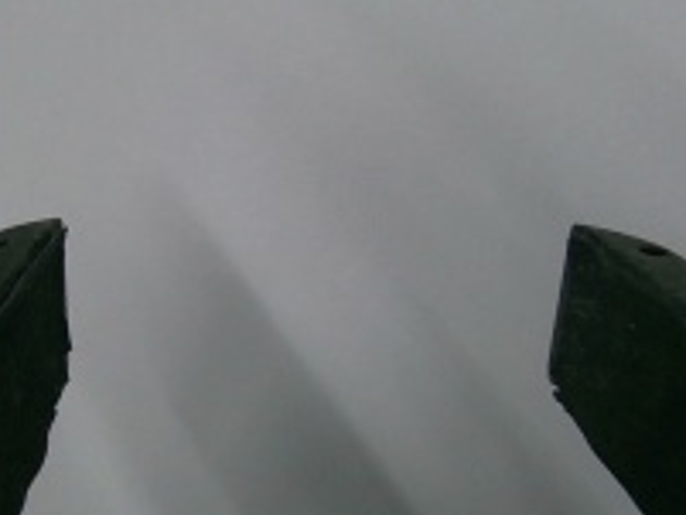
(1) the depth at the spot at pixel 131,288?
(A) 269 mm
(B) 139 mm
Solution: B
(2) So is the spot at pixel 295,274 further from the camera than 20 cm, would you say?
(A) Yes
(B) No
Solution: B
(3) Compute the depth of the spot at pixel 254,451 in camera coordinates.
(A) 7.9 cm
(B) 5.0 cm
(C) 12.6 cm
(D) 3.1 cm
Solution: C
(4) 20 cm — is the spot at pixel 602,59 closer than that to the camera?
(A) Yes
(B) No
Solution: A
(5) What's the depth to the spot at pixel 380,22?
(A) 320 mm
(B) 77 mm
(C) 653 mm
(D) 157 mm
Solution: D
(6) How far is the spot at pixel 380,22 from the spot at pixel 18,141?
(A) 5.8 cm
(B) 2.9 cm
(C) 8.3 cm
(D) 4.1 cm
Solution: C
